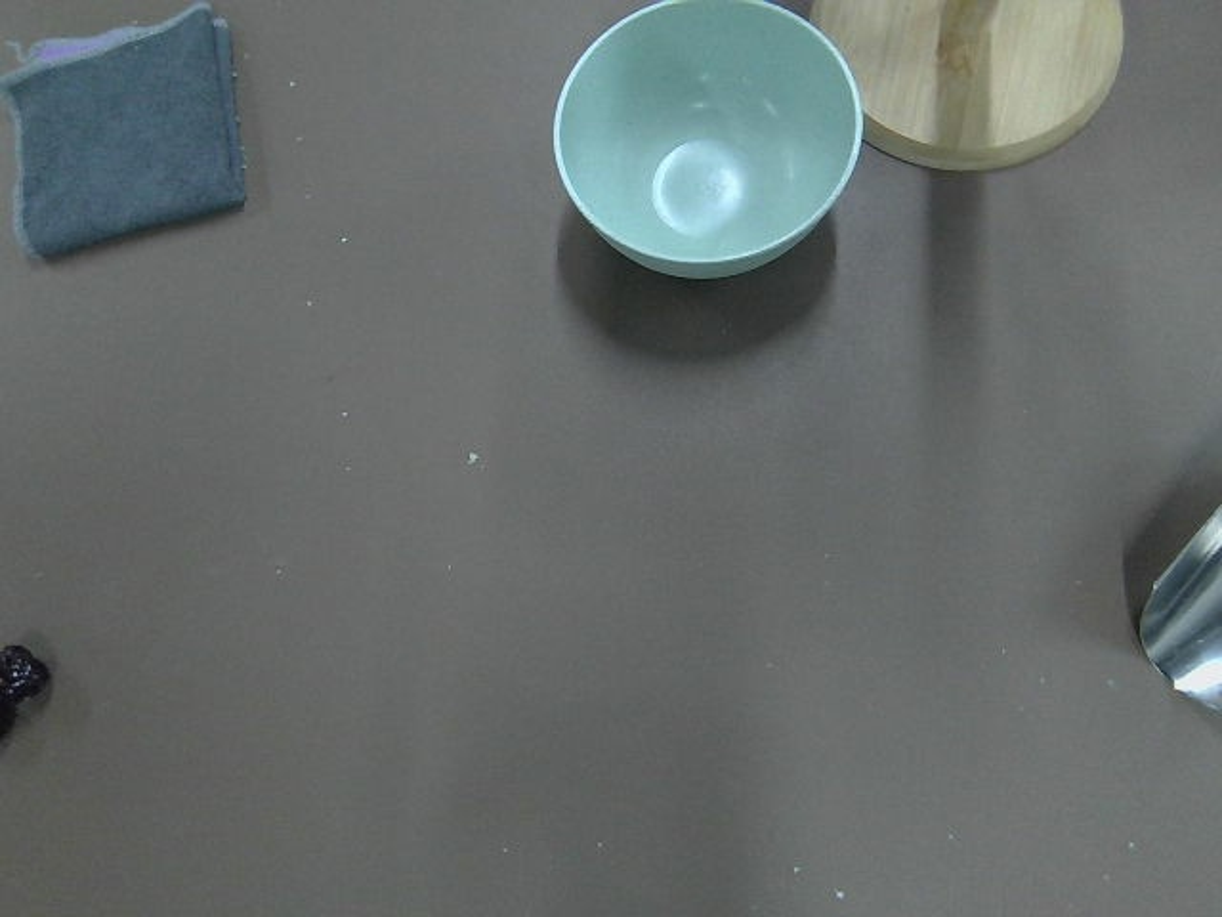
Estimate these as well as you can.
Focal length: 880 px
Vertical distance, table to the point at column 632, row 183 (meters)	0.018
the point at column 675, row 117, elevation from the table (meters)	0.019
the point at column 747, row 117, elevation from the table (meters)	0.017
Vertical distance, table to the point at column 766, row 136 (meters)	0.016
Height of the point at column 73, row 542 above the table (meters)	0.000
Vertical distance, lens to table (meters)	0.401
